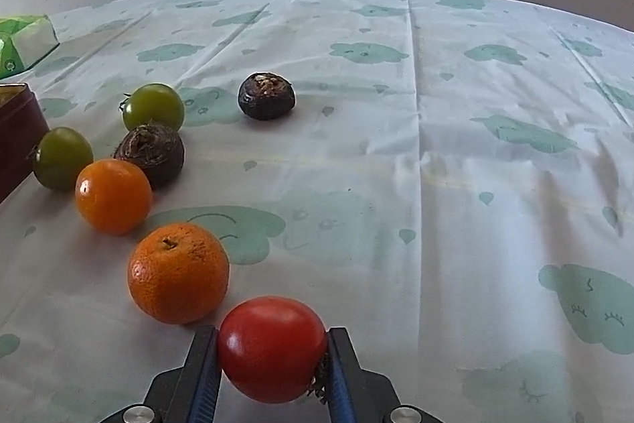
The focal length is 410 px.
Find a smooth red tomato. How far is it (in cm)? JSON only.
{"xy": [272, 349], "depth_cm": 10.3}
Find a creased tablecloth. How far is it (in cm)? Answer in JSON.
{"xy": [501, 207], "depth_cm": 17.5}
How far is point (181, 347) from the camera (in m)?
0.145
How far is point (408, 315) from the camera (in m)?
0.144
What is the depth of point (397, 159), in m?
0.208
